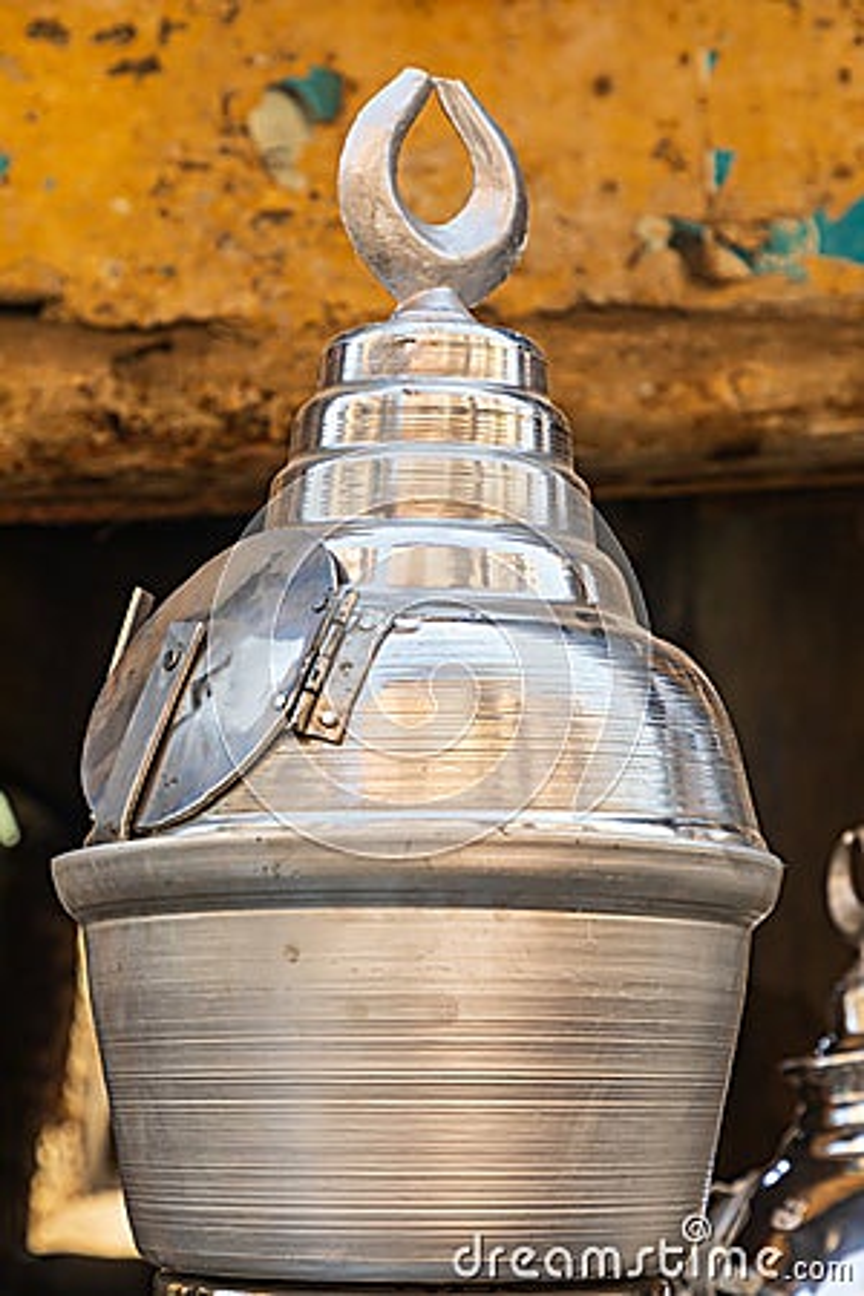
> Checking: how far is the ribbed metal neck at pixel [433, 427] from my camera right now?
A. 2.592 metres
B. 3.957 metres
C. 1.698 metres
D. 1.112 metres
C
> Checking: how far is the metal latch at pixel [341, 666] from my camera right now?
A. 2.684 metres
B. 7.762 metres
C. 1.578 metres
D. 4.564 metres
C
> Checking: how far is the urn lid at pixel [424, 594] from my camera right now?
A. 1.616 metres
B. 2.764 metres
A
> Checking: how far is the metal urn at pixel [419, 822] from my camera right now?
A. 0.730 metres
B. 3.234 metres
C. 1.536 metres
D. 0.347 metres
C
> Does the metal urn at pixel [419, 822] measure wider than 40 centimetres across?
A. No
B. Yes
A
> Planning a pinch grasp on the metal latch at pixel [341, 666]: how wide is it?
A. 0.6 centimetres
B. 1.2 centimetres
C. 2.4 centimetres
C
